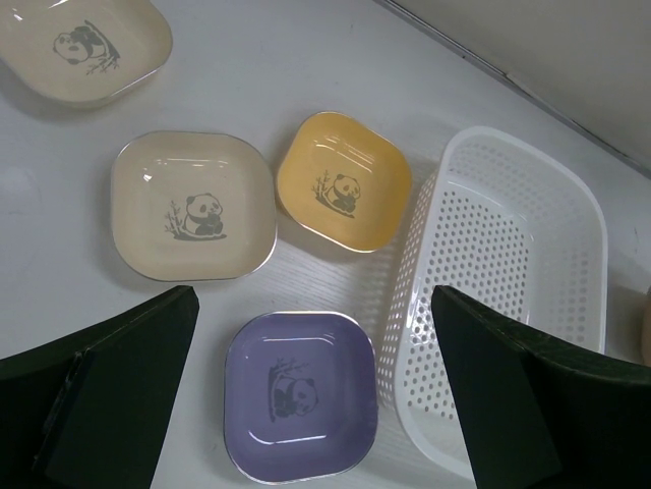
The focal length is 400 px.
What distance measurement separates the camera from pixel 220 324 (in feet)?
1.232

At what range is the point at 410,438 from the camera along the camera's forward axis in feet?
1.077

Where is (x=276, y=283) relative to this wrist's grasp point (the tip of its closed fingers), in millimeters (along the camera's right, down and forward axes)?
(-47, 18, 254)

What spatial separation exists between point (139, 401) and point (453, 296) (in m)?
0.098

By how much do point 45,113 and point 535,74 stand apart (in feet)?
2.115

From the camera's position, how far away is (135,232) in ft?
1.209

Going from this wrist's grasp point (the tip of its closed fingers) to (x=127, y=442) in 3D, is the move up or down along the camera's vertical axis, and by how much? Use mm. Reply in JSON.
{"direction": "down", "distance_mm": 32}

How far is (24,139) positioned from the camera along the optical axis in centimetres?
35.5

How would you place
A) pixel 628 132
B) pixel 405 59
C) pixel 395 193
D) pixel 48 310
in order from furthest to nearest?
pixel 628 132
pixel 405 59
pixel 395 193
pixel 48 310

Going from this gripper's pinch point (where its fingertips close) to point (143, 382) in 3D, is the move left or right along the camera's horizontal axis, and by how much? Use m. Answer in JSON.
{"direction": "left", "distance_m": 0.045}

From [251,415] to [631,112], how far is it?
0.697 meters

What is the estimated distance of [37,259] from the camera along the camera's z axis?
33.6 centimetres

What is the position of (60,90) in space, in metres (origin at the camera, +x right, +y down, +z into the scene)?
(-0.251, -0.149, 0.368)

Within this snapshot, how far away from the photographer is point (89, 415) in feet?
0.274

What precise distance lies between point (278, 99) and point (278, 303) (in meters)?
0.233

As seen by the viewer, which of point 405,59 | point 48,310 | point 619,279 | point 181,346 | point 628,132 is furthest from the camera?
point 628,132

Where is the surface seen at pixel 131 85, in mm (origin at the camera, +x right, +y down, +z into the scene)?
(-192, -161, 385)

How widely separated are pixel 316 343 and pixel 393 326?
79mm

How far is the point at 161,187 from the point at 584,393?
1.283 feet

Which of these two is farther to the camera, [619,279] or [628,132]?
[628,132]

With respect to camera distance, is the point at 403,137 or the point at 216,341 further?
the point at 403,137

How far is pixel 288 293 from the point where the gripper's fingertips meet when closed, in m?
0.260

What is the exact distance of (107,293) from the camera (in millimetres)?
348

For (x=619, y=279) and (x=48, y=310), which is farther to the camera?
(x=619, y=279)

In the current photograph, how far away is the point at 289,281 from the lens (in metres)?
0.409

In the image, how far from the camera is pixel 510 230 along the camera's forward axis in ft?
1.735

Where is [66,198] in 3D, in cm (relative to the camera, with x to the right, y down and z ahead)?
(-23.6, -4.7, 35.5)
